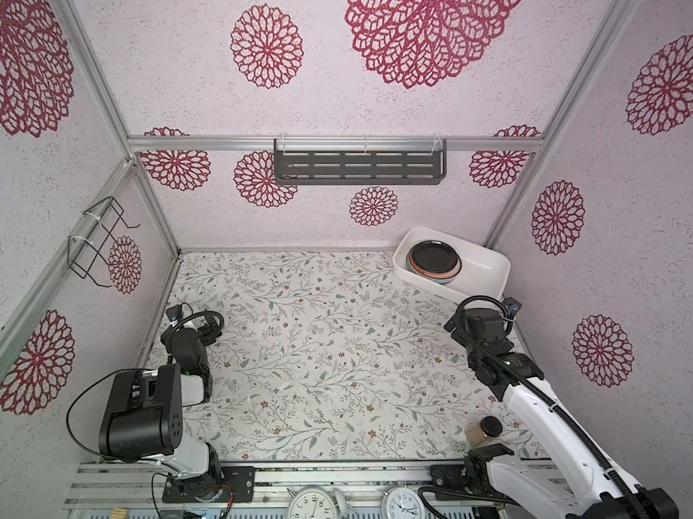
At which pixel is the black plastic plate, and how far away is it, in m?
(434, 255), 1.139 m
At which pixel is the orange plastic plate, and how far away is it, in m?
(458, 267), 1.119 m
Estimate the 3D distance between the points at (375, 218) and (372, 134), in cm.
32.0
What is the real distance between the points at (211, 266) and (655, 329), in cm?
120.3
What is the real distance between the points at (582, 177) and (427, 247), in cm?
45.0
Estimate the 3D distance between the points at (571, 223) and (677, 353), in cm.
39.6
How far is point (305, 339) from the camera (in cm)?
100.2
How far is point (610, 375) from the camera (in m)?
0.77
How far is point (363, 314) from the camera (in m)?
1.06
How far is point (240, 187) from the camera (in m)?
1.09
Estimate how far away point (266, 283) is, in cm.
114.1
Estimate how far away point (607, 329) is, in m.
0.78
